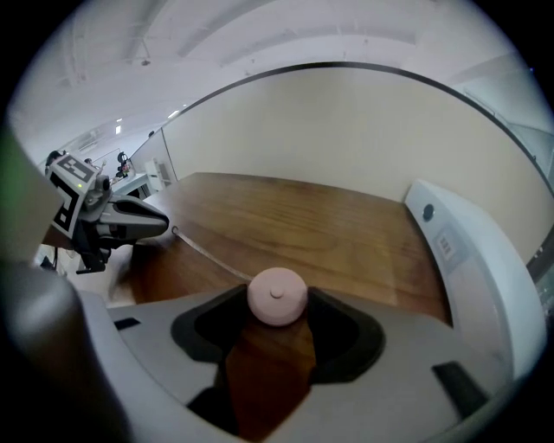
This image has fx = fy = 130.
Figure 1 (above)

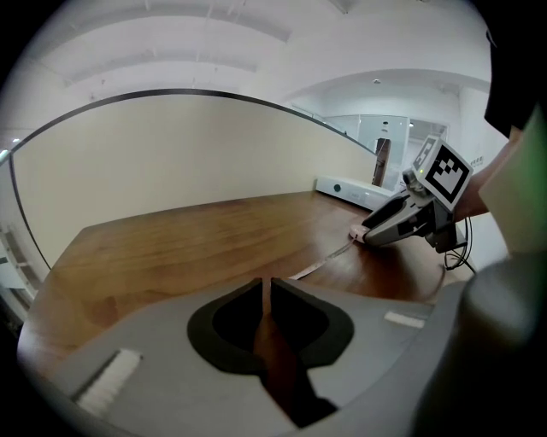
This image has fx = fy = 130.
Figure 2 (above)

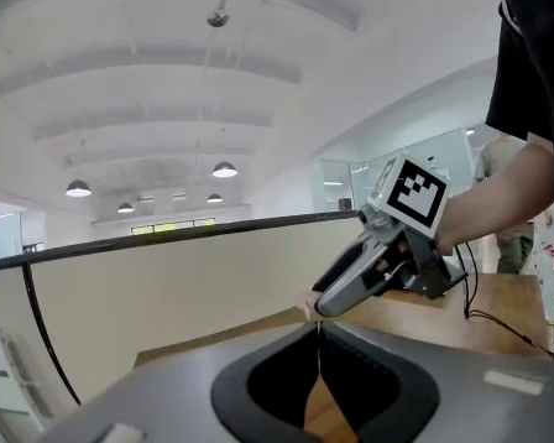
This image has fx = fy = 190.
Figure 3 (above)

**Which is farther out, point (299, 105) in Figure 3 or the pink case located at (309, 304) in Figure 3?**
point (299, 105) in Figure 3

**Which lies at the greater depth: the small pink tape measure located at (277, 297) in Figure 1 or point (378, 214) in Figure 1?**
point (378, 214) in Figure 1

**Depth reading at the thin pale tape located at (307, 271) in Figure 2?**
14.0cm

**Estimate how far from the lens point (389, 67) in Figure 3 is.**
159.3cm

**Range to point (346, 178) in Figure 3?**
427.9cm

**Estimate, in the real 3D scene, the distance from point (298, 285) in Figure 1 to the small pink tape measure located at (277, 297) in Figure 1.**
1.9cm

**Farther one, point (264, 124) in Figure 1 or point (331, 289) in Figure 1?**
point (264, 124) in Figure 1

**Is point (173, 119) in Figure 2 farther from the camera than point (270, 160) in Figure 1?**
no

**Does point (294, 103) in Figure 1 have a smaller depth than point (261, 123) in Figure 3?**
yes

